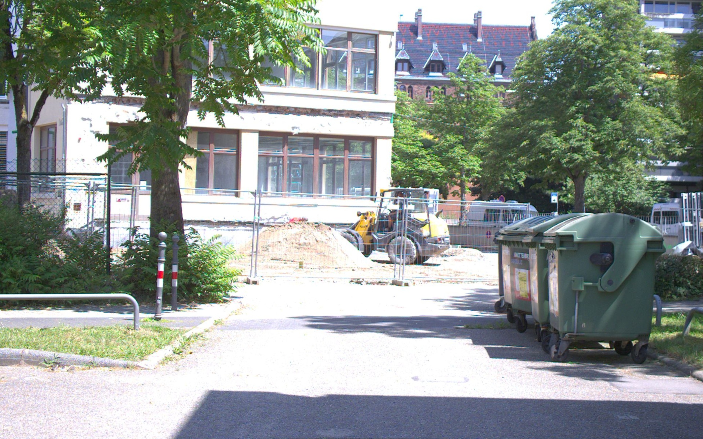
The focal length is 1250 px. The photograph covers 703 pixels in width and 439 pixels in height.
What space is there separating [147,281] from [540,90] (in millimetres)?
43154

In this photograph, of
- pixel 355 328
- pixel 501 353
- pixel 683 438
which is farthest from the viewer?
pixel 355 328

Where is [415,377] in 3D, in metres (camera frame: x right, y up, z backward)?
(0.58, -1.41, -10.97)

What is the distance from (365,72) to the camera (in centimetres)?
5326

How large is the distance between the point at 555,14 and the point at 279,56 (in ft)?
151

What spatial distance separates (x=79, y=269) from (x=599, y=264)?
8.57m

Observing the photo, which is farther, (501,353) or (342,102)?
(342,102)

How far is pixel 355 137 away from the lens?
4972 centimetres

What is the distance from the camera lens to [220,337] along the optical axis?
46.5ft

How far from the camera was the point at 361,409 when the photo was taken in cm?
912

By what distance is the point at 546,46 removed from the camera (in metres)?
59.1

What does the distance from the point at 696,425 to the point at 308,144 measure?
45816 mm

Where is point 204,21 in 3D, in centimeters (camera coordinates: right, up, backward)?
(-215, 285, -1863)

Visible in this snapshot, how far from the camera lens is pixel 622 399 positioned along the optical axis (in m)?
9.94

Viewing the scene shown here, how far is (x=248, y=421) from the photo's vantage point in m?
8.51

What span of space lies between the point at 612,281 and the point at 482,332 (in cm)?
429

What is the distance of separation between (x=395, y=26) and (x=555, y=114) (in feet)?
40.4

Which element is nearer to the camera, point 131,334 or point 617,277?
point 617,277

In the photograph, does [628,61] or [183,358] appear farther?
[628,61]

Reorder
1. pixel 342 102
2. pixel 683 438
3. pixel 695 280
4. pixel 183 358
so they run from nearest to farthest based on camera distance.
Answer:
pixel 683 438
pixel 183 358
pixel 695 280
pixel 342 102

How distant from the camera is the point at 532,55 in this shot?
6157 cm

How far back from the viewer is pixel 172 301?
716 inches

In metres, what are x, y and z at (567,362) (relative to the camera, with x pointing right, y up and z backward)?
(2.10, -1.41, -12.06)
